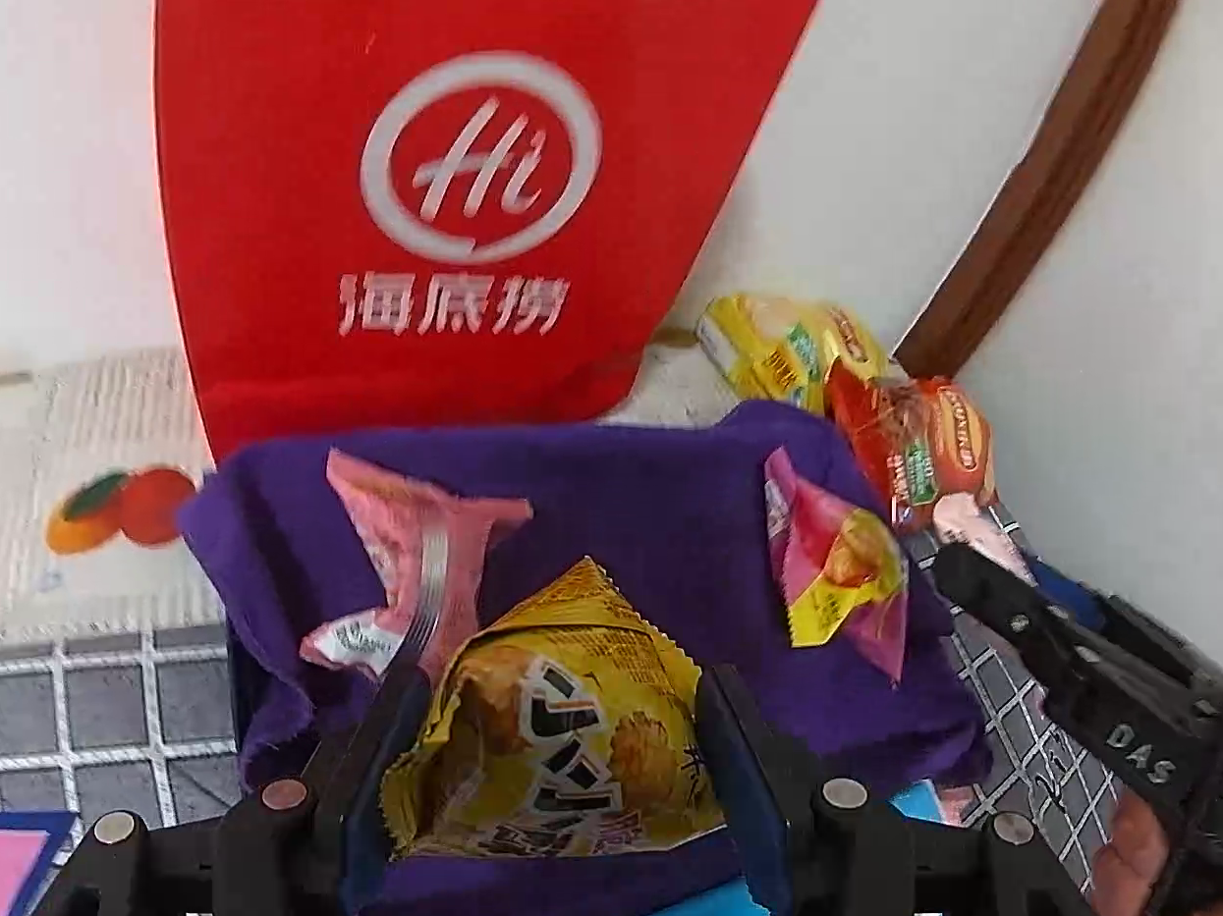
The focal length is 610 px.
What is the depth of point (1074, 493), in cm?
47.5
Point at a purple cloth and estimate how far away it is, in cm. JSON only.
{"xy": [668, 508], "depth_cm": 31.0}
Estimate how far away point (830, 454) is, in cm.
33.5
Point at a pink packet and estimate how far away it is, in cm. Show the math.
Position in the image: (389, 508)
Edge pixels: (378, 678), (430, 484)
Size in the image = √((430 - 378)² + (678 - 484)²) = 201 px
Actual size ≈ 7.1 cm
Depth = focal length × actual size / size in the image = 610 × 7.1 / 201 = 21.5 cm
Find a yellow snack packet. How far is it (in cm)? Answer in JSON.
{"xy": [559, 742], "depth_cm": 9.0}
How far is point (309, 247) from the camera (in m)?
0.189
